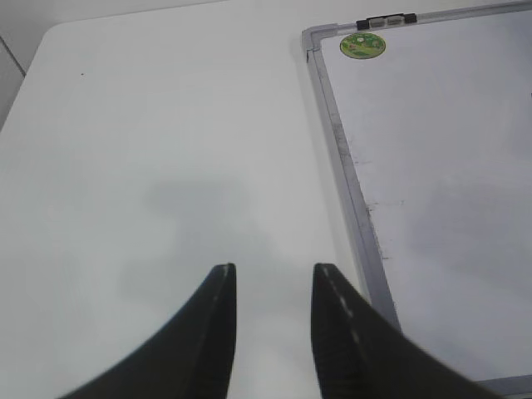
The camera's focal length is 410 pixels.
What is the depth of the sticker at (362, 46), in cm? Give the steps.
Physical size ≈ 6.0 cm
Opposite edges: (339, 46), (386, 46)
Size in the image = 386 - 339 = 47 px
Distance = focal length * physical size / size in the image = 410 * 6.0 / 47 = 52.3 cm
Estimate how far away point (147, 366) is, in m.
0.070
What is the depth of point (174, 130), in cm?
47.0
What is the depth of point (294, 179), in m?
0.415
